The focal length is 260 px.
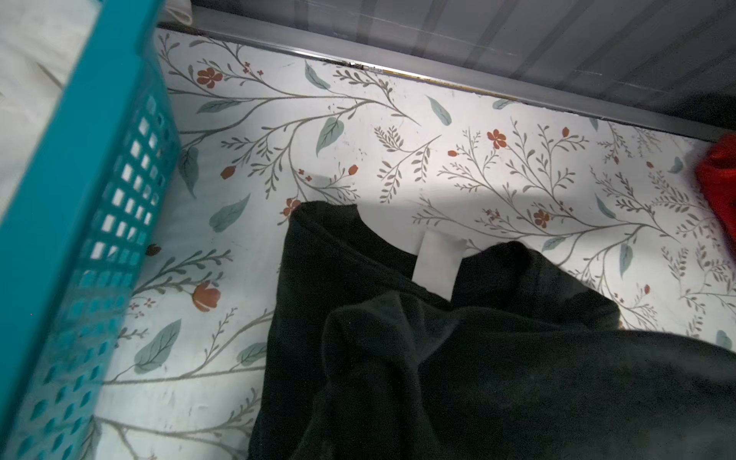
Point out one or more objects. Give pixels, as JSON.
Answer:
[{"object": "shirt", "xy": [458, 358]}]

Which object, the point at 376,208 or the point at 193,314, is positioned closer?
the point at 193,314

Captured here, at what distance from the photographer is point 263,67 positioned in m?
0.199

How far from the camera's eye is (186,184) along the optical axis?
0.170 metres

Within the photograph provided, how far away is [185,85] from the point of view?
0.601 ft

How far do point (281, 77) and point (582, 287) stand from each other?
0.286 metres

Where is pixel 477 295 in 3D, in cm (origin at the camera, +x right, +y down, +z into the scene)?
(8.0, 4.5, 18.9)

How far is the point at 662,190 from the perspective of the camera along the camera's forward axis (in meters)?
0.263

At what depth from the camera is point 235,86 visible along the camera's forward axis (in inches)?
7.52

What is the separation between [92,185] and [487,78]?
1.022 ft

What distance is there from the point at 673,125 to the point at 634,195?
151 millimetres

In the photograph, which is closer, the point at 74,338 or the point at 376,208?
the point at 74,338

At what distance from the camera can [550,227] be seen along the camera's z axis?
0.737ft

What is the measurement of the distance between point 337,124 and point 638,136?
0.317 m

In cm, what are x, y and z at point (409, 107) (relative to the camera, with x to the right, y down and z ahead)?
(3.5, -9.7, 21.9)

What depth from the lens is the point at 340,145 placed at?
19.9 cm

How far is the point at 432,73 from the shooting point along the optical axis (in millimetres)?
255

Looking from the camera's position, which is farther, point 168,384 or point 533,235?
point 533,235
